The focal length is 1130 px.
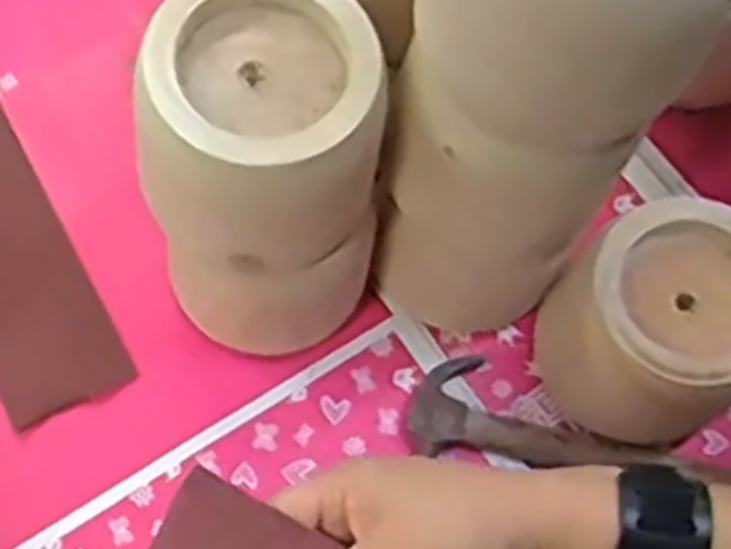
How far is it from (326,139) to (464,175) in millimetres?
83

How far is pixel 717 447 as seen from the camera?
818 mm

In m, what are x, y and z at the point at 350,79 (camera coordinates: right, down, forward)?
(-0.009, -0.101, 0.603)

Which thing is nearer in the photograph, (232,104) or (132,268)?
(232,104)

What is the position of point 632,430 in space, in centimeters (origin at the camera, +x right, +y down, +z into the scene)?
(17.8, 10.5, 76.5)

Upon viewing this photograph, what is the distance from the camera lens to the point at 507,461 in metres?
0.777

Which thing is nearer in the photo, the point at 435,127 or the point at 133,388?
the point at 435,127

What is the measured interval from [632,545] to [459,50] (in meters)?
0.240

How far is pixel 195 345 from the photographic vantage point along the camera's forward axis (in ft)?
2.596

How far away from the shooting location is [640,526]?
453mm

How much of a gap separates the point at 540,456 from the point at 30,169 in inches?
16.80

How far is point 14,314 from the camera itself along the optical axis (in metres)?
0.785

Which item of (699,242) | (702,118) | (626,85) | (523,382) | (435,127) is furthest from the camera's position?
(702,118)

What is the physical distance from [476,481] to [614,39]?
200 mm

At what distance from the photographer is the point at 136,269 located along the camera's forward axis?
80.6 cm

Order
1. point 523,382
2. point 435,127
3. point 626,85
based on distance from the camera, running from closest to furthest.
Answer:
point 626,85 → point 435,127 → point 523,382

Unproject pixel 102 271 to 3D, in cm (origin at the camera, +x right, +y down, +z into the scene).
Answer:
(-19.0, -0.2, 80.4)

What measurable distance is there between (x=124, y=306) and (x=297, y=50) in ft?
0.880

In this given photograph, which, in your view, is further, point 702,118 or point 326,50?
point 702,118

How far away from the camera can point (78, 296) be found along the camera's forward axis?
79.4 centimetres

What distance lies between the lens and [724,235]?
735 millimetres

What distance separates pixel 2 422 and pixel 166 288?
0.490 ft

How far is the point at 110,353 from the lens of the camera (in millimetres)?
781
